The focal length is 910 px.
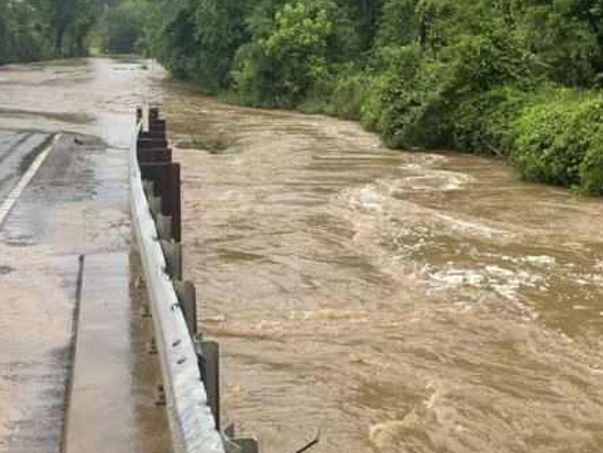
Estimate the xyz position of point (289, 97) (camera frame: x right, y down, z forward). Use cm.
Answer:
(-50, -506, 3579)

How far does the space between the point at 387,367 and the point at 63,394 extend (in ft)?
8.55

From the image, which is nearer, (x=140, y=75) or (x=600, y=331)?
(x=600, y=331)

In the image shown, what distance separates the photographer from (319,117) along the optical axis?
1270 inches

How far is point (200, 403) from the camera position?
9.00 ft

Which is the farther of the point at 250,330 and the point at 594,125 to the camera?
the point at 594,125

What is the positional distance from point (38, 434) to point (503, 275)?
6218 millimetres

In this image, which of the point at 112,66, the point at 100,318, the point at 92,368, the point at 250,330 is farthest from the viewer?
the point at 112,66

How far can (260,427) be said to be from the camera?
18.4ft

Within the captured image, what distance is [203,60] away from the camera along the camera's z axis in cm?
4174

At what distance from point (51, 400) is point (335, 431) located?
1.77 metres

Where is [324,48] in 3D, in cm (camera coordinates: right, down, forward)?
(90, -706, 3624)

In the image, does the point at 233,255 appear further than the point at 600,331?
Yes

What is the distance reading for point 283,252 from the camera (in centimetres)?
1035

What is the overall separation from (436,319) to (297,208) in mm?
5510

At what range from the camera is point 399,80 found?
24.2 metres

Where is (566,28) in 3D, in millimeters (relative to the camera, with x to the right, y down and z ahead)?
(7219, -5429, 25540)

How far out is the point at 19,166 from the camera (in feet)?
50.1

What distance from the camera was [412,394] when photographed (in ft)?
20.6

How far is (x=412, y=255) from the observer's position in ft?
34.6

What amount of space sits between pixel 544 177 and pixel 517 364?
410 inches

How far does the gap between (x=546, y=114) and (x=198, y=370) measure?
15.7 meters

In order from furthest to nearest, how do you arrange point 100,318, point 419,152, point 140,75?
point 140,75, point 419,152, point 100,318
